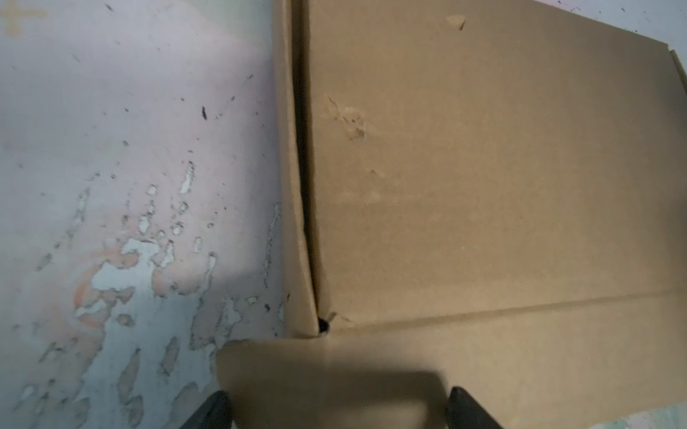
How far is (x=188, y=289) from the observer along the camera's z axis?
122 mm

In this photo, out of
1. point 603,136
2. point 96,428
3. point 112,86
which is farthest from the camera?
point 603,136

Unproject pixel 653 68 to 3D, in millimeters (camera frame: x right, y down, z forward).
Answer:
(215, -94, 207)

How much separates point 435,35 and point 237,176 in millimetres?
116

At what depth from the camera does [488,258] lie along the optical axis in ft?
0.372

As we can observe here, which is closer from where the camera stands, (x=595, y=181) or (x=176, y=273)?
(x=176, y=273)

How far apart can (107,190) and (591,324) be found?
0.222 metres

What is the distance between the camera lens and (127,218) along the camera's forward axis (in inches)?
4.83

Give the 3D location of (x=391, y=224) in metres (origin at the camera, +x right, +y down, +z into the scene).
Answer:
(0.018, 0.004, 0.106)

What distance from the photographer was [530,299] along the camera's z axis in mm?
114

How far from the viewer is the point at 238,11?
0.556 feet

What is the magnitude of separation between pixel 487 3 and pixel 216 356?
21.7 cm

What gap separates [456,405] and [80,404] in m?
0.137

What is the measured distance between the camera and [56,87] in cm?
12.9

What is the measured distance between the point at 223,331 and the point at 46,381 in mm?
63

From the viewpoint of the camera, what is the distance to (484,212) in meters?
0.119

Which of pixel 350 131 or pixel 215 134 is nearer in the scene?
pixel 350 131

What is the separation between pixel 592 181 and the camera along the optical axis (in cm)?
14.8

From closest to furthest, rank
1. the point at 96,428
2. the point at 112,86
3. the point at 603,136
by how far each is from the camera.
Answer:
the point at 96,428
the point at 112,86
the point at 603,136

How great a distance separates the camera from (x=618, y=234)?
143mm

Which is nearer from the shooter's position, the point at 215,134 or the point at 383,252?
the point at 383,252

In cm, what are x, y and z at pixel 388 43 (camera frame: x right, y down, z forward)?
(2.0, -7.2, 13.1)

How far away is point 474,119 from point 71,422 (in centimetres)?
20.1
